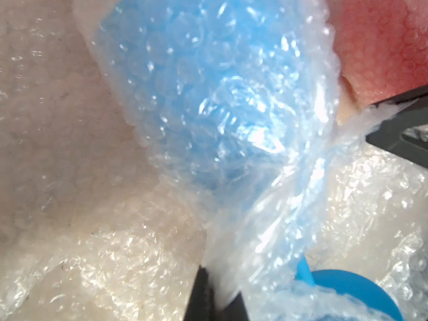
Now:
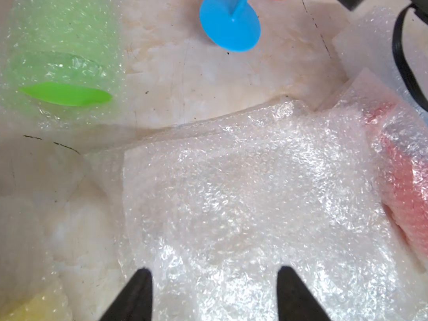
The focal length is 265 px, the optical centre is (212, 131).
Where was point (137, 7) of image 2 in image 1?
out of view
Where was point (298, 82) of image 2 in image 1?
out of view
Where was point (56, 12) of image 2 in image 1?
out of view
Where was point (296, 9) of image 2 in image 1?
out of view
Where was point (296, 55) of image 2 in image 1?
out of view
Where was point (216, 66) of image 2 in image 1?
out of view
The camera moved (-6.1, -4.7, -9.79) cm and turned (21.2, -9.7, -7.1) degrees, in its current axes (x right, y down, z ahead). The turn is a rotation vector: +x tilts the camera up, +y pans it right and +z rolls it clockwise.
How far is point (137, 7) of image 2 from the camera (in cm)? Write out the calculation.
Match in image 1: out of view, so can't triangulate
Depth ≈ 31.4 cm
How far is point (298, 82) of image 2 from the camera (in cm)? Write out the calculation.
Match in image 1: out of view, so can't triangulate
Depth ≈ 36.4 cm
